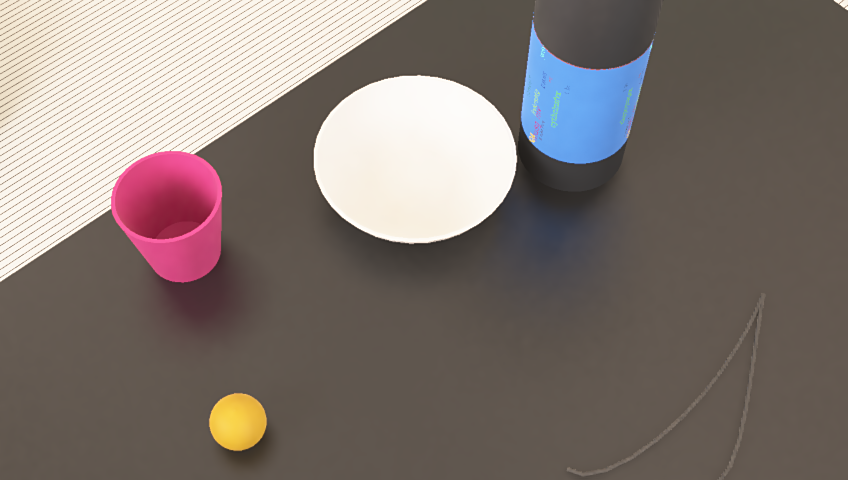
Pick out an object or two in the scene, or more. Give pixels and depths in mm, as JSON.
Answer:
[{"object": "bowl", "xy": [415, 159], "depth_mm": 964}]

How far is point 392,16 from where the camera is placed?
215.8 centimetres

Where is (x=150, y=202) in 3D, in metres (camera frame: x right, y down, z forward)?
(-0.210, -0.029, 0.901)

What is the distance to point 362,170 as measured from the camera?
3.140ft

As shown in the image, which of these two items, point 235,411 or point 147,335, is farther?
point 147,335

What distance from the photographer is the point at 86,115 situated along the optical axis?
2038 millimetres

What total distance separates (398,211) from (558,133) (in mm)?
143

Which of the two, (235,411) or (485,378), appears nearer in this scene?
(235,411)

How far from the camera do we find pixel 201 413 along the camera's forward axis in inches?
33.55

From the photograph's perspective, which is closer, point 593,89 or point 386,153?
point 593,89

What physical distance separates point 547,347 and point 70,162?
4.337ft

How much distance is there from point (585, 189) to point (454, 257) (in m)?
0.12

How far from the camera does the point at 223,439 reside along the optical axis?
31.98 inches

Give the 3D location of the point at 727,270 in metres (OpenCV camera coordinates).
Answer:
(0.237, 0.024, 0.915)

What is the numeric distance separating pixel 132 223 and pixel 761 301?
0.48 m

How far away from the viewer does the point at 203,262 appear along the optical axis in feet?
2.92

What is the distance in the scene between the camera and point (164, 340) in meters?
0.88

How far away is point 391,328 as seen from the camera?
2.915 ft
